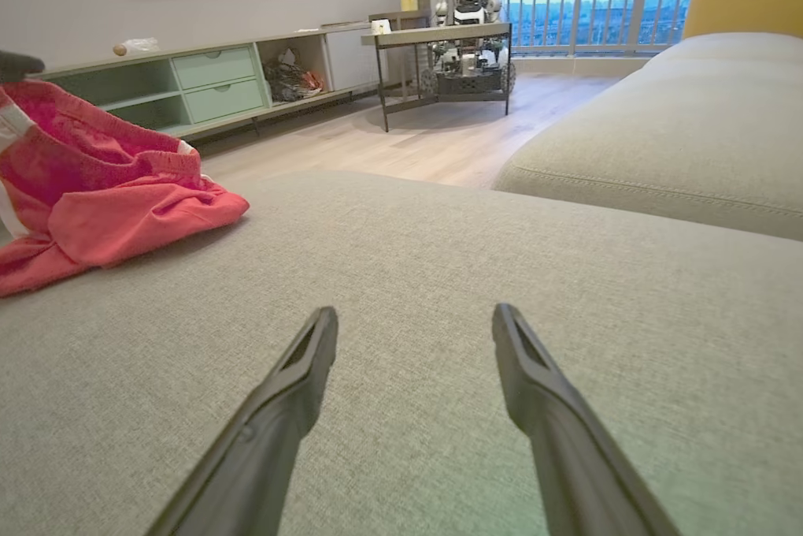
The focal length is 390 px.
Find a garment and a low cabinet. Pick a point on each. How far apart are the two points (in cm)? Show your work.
Garment: at (94, 198), depth ≈ 29.5 cm
Low cabinet: at (219, 87), depth ≈ 193.8 cm
Gap across the image ≈ 117.3 cm
Depth gap = 193.8 − 29.5 = 164.3 cm
Straight-line distance = √(gap across the image² + depth gap²) = √(117.3² + 164.3²) = 201.9 cm
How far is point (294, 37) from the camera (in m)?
2.23
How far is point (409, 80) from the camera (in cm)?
309.0
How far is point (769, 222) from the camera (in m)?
0.39
